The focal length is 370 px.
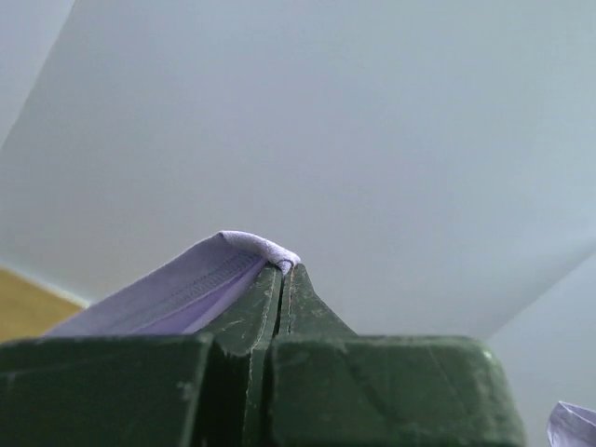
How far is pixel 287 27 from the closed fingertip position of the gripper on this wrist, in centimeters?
54.8

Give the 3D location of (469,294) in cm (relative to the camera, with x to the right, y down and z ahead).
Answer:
(41.7, 16.2, 89.2)

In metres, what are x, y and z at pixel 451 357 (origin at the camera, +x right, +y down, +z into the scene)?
(0.014, 0.012, 0.033)

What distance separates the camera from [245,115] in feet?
2.103

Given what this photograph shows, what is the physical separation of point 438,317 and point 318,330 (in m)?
0.937

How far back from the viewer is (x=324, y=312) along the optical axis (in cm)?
9.1

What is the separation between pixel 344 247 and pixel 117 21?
0.574 meters

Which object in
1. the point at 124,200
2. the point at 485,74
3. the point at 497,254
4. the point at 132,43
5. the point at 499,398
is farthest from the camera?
the point at 497,254

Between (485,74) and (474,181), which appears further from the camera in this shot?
(474,181)

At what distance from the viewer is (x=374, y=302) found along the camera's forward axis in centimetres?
88.4

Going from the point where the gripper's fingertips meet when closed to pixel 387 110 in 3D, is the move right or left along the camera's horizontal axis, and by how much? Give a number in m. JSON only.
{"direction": "right", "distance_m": 0.163}

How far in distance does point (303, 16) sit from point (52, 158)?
1.644ft

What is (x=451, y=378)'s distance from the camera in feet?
0.104

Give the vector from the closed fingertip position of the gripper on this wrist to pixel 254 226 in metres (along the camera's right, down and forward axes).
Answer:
(-0.089, -0.020, 0.603)

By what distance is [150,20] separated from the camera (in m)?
0.558

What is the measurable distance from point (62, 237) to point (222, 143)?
0.379m

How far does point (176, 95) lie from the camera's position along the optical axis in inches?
24.24

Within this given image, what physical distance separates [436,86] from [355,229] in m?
0.314

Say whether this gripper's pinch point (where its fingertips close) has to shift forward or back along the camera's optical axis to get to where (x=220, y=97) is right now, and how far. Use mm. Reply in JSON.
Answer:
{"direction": "forward", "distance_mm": 474}

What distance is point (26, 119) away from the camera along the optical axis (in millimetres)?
610

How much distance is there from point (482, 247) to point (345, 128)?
426 mm

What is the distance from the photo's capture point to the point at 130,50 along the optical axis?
1.891 feet

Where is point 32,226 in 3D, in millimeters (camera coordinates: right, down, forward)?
(-525, -4, 705)

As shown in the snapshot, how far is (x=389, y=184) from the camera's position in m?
0.730

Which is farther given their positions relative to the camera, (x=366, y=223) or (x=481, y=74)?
(x=366, y=223)

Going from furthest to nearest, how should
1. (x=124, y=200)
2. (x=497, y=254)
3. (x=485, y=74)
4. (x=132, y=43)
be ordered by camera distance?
(x=497, y=254) > (x=124, y=200) > (x=485, y=74) > (x=132, y=43)
